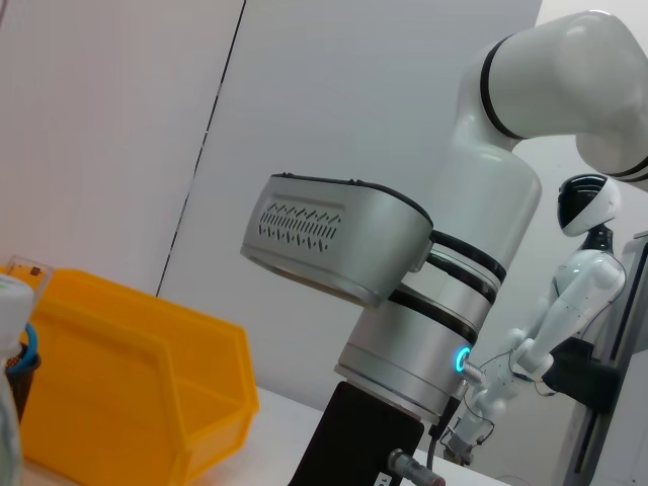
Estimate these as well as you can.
The distance from the camera to the yellow trash can near (133, 385) is 42.2cm.
Between pixel (189, 441) and pixel (447, 38), the lens is nearest to pixel (189, 441).
Weighing pixel (555, 345) against pixel (119, 425) for camera distance, the nearer is pixel (119, 425).
Depth comparison of pixel (308, 71) and pixel (158, 103): the farther is pixel (308, 71).
Measured from the camera, pixel (240, 55) is 87.8cm away.
